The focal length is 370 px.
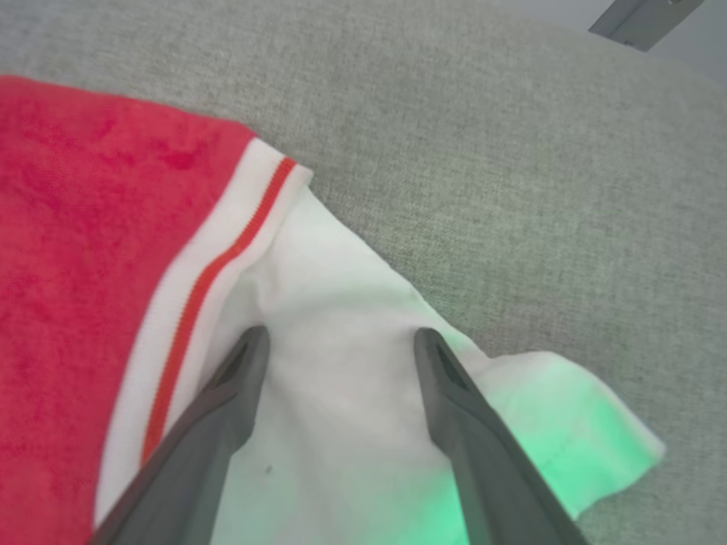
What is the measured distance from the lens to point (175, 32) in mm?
121

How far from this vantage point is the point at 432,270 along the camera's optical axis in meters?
0.125

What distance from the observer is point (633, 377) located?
0.136 m

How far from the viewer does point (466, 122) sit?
138 millimetres

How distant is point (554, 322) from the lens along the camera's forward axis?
13.2 cm

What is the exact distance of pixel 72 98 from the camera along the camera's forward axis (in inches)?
4.10

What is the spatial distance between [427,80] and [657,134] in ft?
0.332

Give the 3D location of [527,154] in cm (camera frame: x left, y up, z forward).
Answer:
(-6.0, 4.3, 14.2)

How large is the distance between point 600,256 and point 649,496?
0.273 ft

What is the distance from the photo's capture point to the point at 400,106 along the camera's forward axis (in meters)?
0.134

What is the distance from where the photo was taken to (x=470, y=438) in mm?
76

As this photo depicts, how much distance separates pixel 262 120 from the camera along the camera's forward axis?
122 mm

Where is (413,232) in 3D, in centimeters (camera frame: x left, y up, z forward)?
(-1.6, 1.3, 12.6)

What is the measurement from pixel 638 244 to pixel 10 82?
22.2 centimetres

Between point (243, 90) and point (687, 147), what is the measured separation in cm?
18.1

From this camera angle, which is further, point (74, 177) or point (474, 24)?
point (474, 24)

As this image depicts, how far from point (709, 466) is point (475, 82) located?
0.164 meters

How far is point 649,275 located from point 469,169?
3.12 inches

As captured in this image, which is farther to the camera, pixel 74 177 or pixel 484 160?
pixel 484 160

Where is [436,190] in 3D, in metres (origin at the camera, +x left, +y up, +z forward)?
(-0.025, 0.028, 0.130)
